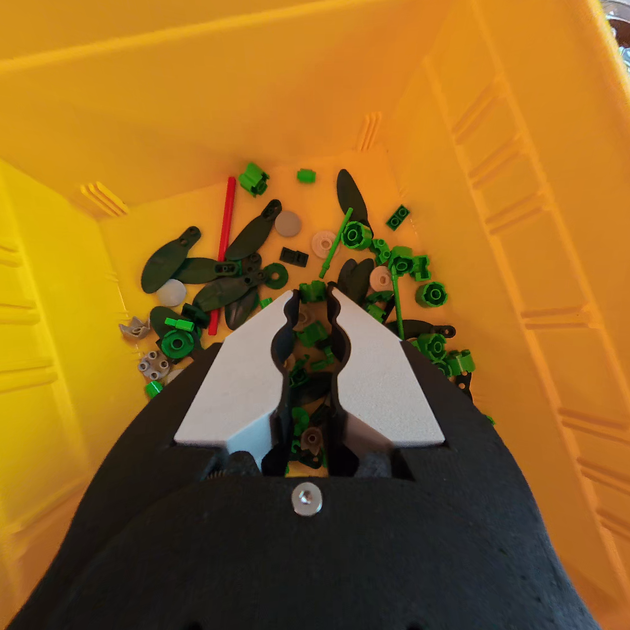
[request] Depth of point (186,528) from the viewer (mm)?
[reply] 46 mm
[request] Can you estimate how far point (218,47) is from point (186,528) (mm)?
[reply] 144 mm
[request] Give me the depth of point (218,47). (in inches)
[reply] 3.8 in
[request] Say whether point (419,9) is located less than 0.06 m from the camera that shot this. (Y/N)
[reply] N
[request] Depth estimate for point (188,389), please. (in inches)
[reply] 3.0 in
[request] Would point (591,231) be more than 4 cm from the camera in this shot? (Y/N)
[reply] Y
